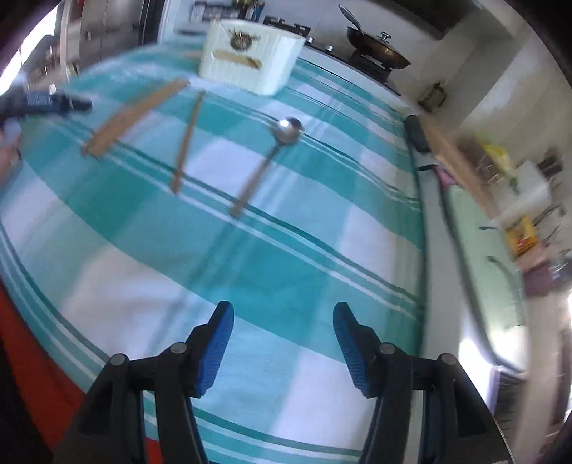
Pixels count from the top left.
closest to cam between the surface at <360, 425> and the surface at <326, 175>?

surface at <360, 425>

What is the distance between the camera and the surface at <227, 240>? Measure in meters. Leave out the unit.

0.180

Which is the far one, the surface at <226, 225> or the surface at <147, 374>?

surface at <226, 225>

